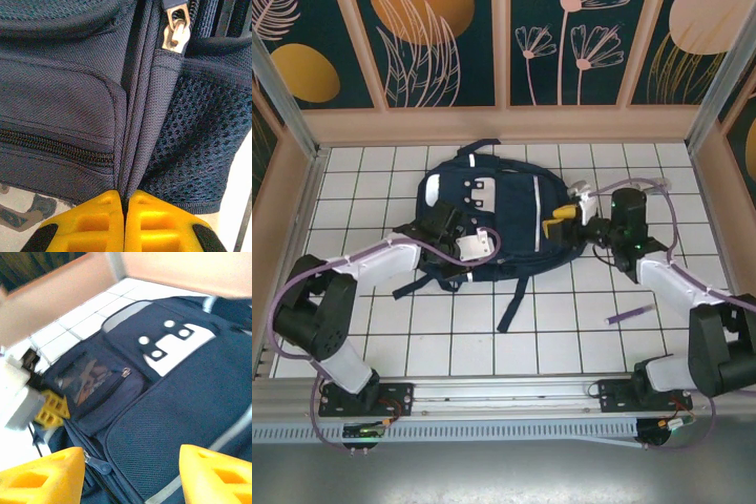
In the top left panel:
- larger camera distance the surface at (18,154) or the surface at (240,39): surface at (18,154)
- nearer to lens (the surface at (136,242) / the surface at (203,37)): surface at (136,242)
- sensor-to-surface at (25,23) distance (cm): 9
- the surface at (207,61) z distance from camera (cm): 9
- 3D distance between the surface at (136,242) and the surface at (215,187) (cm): 6
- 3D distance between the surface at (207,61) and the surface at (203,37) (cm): 1
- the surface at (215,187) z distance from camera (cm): 10
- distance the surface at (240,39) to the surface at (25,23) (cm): 9
